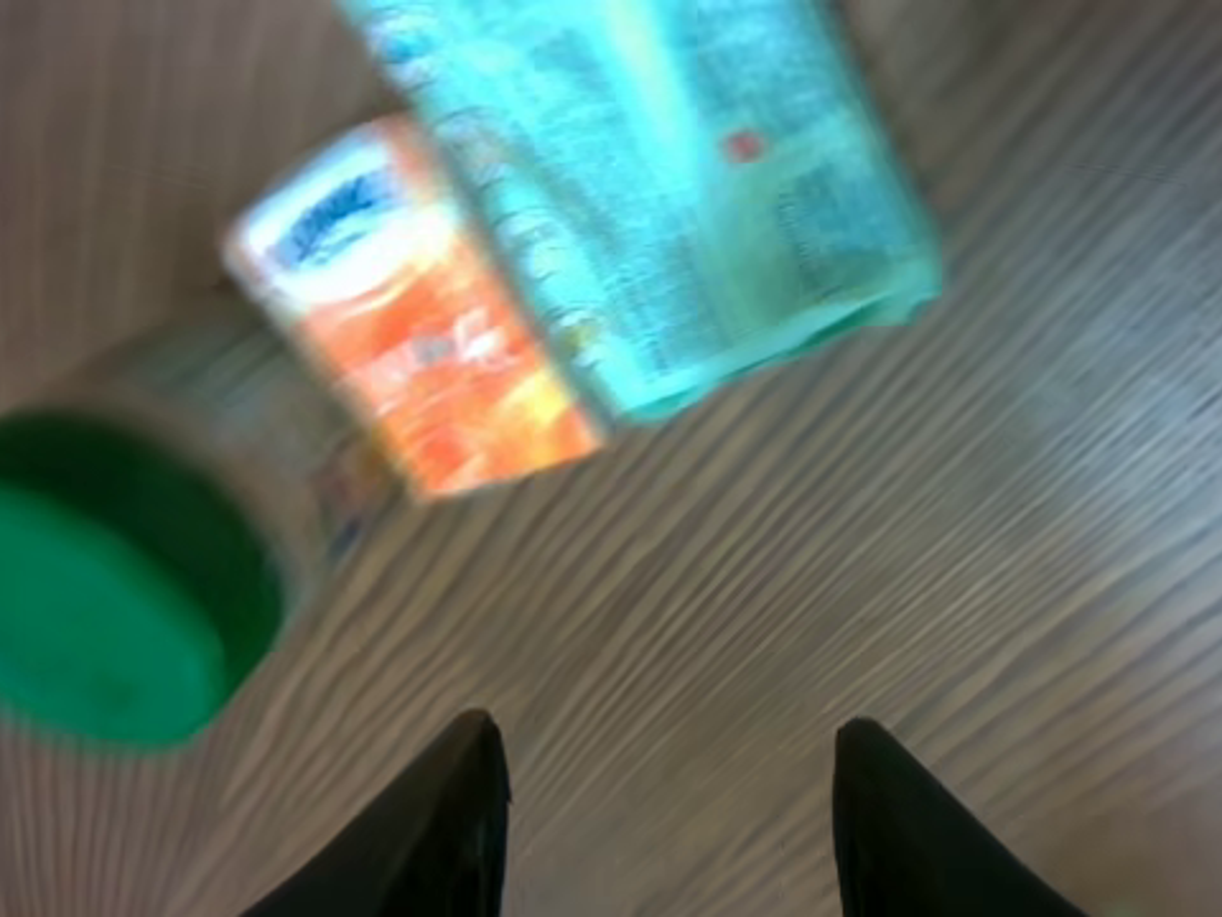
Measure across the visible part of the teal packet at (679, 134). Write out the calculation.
True size ≈ 7.3 cm
Edges: (488, 227), (845, 55)
Apparent size = √((845 - 488)² + (227 - 55)²) = 396 px
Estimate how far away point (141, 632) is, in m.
0.141
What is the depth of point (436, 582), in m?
0.244
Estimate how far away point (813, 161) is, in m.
0.138
